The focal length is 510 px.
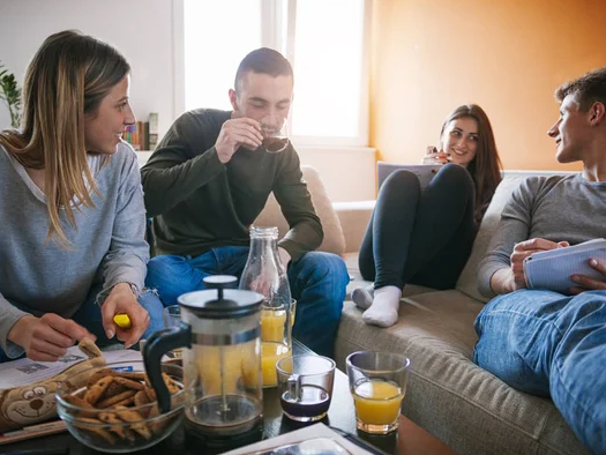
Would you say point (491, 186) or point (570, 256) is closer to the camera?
point (570, 256)

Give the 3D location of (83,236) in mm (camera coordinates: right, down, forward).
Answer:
(-569, 22, 1331)

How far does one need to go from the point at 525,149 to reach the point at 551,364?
2.28 metres

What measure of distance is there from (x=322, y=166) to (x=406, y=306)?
290cm

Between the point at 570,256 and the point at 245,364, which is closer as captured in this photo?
the point at 245,364

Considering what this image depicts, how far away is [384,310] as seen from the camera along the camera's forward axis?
5.01 feet

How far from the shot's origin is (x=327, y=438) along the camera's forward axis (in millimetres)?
681

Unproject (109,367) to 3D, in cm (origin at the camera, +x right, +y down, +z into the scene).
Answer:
(-32, 23, 85)

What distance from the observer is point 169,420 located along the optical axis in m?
0.68

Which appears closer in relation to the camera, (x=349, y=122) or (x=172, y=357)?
(x=172, y=357)

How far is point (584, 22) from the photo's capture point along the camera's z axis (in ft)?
8.42

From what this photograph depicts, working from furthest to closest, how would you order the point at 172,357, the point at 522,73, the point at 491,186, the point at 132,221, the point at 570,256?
the point at 522,73 > the point at 491,186 > the point at 132,221 > the point at 570,256 > the point at 172,357

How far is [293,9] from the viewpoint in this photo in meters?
4.19

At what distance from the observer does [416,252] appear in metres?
1.75

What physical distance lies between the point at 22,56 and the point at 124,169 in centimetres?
266

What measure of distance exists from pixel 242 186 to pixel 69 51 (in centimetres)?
80

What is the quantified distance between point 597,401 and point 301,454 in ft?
1.58

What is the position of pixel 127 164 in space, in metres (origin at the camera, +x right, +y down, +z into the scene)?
(-0.49, -0.18, 1.43)

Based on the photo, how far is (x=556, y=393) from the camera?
2.93 ft

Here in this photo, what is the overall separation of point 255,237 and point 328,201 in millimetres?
1425

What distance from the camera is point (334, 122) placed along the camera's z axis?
4.57 meters

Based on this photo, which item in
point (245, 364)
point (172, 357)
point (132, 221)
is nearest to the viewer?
point (245, 364)

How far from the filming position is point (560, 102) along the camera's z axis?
5.28 feet
